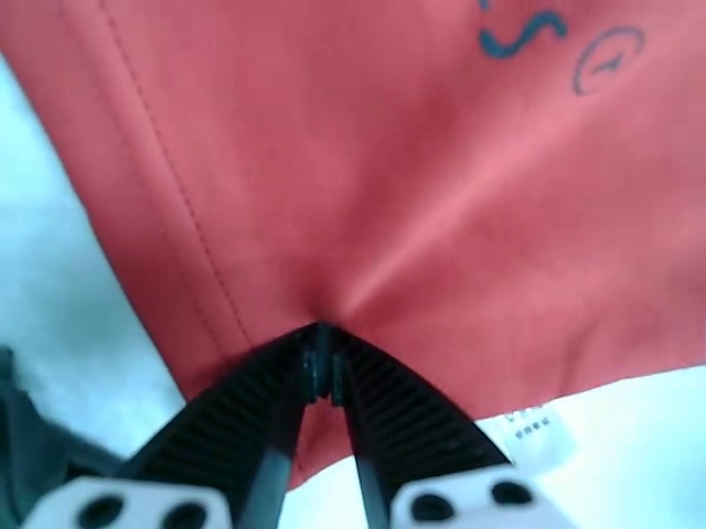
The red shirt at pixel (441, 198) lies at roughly 5 inches from the camera.
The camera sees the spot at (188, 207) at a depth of 4 inches.
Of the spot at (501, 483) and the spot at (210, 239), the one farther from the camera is the spot at (210, 239).
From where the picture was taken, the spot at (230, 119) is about 4 inches away.
